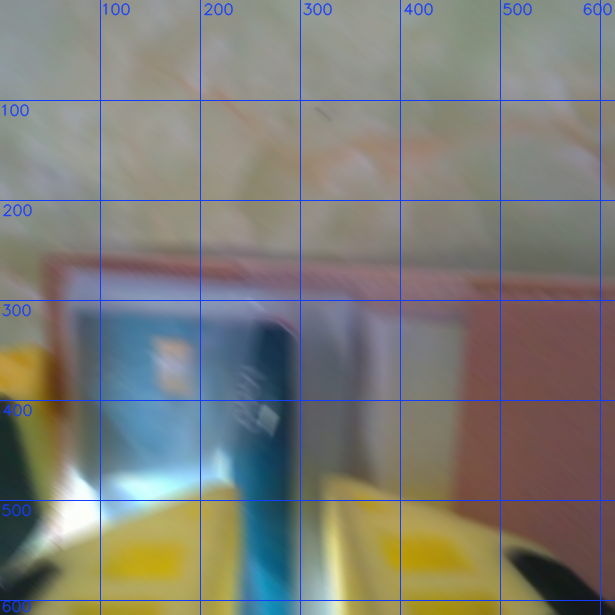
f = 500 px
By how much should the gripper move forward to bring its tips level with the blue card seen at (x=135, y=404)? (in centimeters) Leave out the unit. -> 1.8
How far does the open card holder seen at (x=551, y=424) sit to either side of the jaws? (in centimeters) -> right 4.2
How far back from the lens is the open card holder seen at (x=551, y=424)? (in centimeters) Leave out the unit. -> 7.7
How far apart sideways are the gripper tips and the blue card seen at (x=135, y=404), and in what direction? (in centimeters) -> left 3.1
